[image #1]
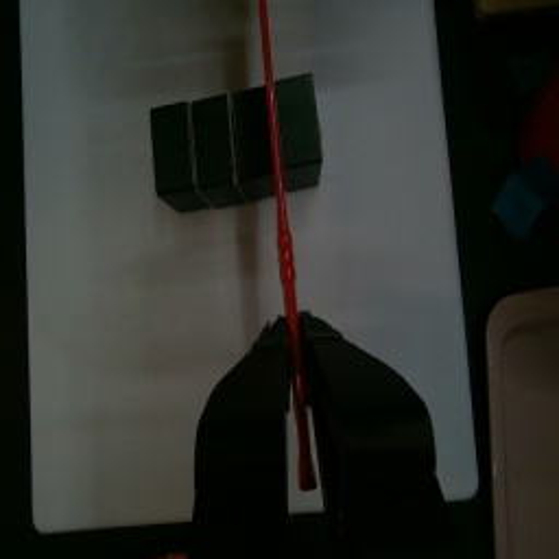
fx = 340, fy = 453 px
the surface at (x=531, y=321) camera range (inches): 8
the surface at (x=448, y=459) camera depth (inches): 8
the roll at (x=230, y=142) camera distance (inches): 7
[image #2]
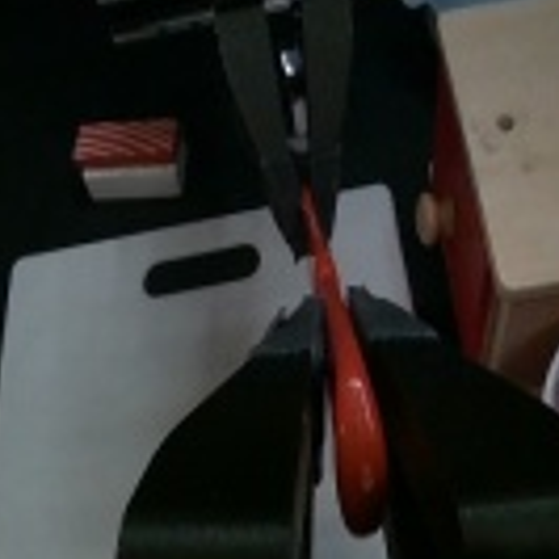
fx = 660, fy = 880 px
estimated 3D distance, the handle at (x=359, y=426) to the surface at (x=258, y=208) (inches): 14
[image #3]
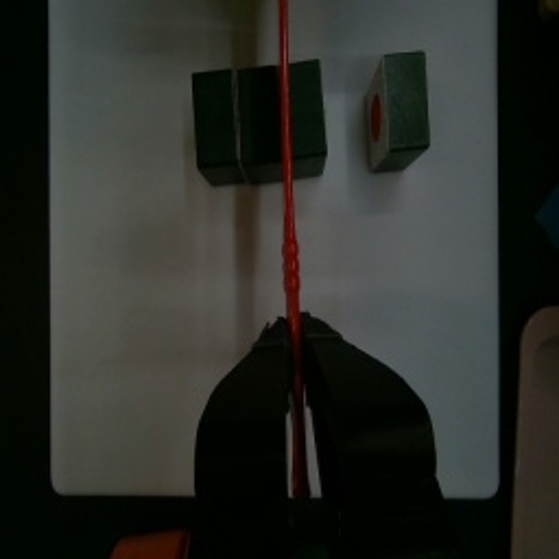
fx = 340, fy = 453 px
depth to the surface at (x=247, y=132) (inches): 7
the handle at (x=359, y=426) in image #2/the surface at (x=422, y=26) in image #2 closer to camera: handle at (x=359, y=426) in image #2
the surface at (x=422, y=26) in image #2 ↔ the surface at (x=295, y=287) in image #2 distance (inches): 8
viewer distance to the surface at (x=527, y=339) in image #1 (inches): 8
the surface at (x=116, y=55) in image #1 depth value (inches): 9
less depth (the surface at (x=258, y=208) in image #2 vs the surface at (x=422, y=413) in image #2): surface at (x=422, y=413) in image #2
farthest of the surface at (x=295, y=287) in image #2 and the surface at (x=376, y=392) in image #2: surface at (x=295, y=287) in image #2
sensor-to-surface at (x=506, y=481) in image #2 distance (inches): 3
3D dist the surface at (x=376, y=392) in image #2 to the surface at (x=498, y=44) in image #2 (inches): 10
